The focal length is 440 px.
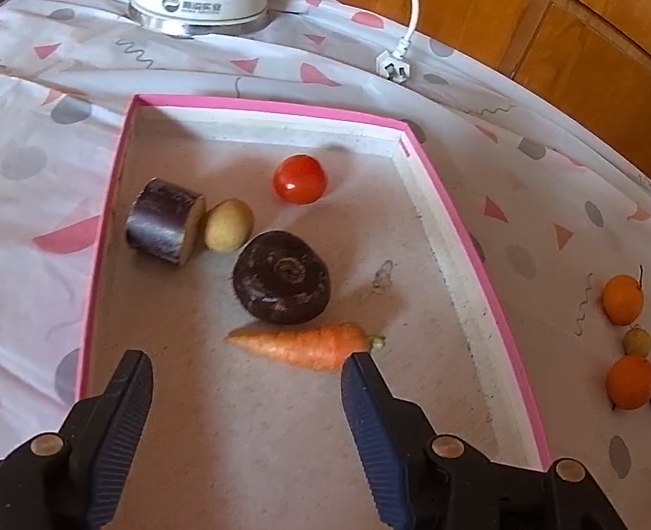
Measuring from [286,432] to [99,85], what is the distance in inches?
10.57

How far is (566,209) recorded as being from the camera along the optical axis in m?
0.364

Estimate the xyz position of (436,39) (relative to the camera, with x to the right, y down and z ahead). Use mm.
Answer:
(140, -260, 456)

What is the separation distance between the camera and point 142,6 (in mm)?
338

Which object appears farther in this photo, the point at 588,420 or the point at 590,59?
the point at 590,59

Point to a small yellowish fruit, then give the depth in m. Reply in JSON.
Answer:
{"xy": [227, 224], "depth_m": 0.194}

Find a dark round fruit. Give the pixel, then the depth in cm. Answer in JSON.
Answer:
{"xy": [281, 276], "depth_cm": 18.7}

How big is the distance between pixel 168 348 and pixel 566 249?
0.314 meters

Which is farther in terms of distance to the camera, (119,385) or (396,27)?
(396,27)

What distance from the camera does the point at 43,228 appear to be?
188mm

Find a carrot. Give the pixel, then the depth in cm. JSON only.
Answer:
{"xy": [298, 343], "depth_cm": 17.8}

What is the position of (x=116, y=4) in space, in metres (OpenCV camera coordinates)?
(-0.210, -0.278, 0.365)

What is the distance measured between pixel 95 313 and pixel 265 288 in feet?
0.229

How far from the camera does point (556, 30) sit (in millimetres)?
404

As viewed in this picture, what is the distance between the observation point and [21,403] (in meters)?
0.136

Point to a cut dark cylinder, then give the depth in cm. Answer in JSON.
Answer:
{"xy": [163, 218], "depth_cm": 17.5}

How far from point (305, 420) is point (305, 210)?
11.9 centimetres

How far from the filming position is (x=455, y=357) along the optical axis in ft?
0.713

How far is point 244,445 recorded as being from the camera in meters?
0.159

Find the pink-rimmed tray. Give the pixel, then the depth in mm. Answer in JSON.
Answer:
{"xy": [438, 283], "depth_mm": 244}

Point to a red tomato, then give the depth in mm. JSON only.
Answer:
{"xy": [300, 178], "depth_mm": 232}

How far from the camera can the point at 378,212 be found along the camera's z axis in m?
0.264
